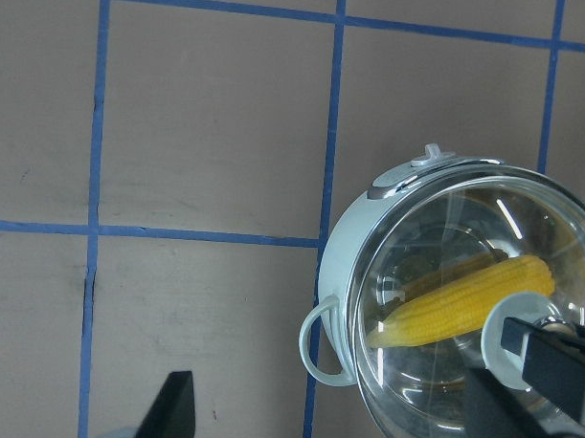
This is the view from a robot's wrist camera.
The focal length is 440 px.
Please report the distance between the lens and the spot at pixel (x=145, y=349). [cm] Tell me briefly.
The range from the camera to the spot at pixel (x=145, y=349) is 46.6 centimeters.

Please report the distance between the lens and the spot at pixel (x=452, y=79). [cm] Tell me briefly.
The range from the camera to the spot at pixel (x=452, y=79) is 47.9 centimeters.

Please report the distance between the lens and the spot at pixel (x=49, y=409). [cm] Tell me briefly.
The range from the camera to the spot at pixel (x=49, y=409) is 46.0 centimeters.

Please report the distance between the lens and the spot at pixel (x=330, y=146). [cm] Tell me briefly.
The range from the camera to the spot at pixel (x=330, y=146) is 47.1 centimeters.

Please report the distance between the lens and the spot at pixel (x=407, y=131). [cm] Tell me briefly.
The range from the camera to the spot at pixel (x=407, y=131) is 47.8 centimeters.

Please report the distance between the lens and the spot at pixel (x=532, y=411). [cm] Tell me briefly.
The range from the camera to the spot at pixel (x=532, y=411) is 38.3 centimeters.

